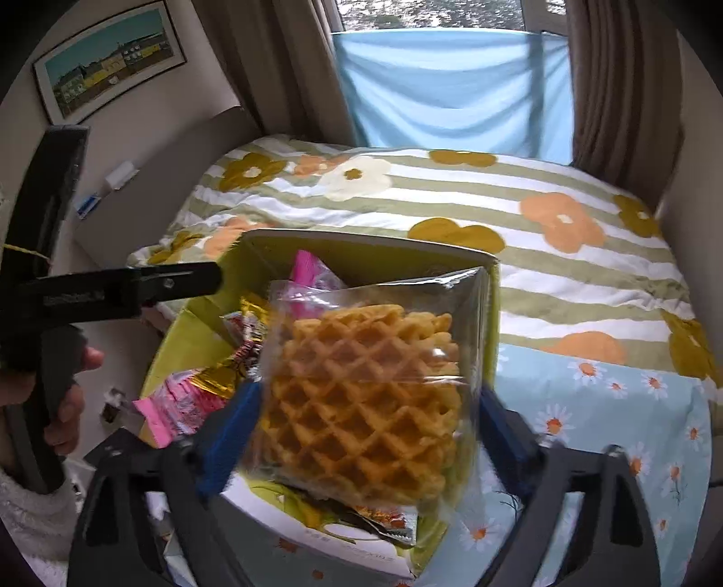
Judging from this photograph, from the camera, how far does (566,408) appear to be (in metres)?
0.237

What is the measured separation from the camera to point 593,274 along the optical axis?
0.522 meters

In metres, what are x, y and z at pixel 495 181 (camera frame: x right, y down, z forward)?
(0.440, -0.423, 0.771)

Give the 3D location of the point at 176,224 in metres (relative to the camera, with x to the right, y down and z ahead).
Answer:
(-0.760, -0.348, 0.918)

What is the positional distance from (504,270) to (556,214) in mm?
315

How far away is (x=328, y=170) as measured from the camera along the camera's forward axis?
1000 millimetres

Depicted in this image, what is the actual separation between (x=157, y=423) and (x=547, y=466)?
0.280 meters

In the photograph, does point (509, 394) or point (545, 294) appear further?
point (545, 294)

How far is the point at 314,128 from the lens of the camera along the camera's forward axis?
123.7 cm

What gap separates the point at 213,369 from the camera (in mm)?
204

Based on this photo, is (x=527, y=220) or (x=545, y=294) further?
(x=527, y=220)

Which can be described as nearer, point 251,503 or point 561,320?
point 251,503

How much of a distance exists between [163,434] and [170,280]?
0.529 feet

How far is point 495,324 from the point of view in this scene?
0.188m

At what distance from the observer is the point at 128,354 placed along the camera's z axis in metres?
0.875

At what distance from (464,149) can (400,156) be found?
448 millimetres

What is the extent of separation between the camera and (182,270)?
11.9 centimetres
